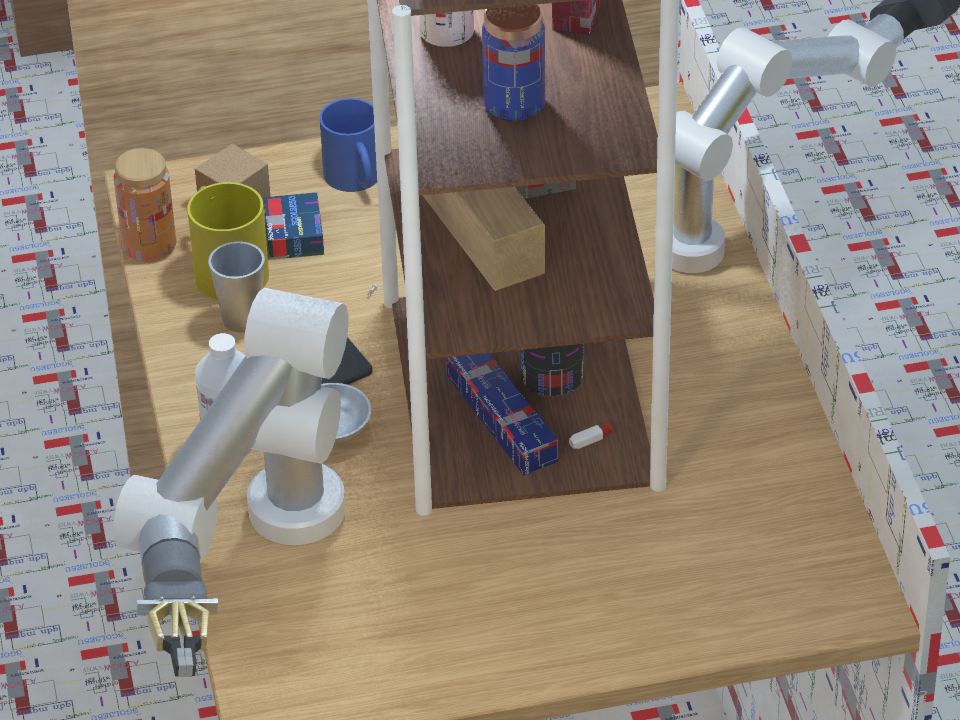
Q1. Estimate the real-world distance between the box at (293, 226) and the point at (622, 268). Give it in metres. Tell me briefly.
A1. Around 0.6 m.

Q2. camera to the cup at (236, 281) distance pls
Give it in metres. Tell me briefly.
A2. The camera is 3.9 m from the cup at (236, 281).

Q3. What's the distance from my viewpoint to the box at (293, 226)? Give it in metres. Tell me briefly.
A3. 4.0 m or so.

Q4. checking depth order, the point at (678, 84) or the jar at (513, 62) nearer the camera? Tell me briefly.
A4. Pretty sure it's the jar at (513, 62).

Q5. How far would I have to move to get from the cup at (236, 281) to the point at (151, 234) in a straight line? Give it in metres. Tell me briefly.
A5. roughly 0.2 m

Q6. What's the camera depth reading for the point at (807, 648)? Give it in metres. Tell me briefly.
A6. Approximately 3.5 m.

